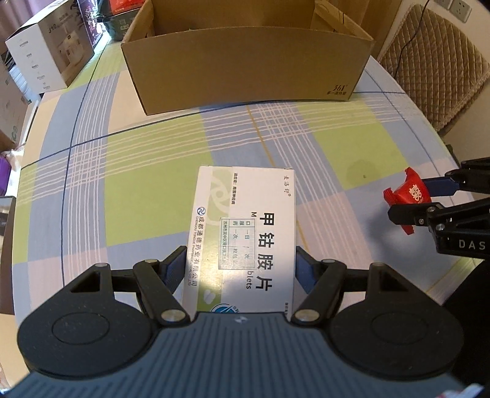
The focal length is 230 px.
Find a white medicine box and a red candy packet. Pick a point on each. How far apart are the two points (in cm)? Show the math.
White medicine box: at (245, 232), depth ≈ 14.4 cm
Red candy packet: at (409, 194), depth ≈ 16.0 cm
Difference across the image ≈ 14.7 cm
Depth difference = 16.0 - 14.4 = 1.6 cm
Total distance = √(difference across the image² + depth difference²) = √(14.7² + 1.6²) = 14.8 cm
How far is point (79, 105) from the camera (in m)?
0.321
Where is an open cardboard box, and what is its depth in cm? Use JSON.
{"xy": [245, 58], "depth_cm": 24.7}
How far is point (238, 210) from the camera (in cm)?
15.0
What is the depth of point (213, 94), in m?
0.299
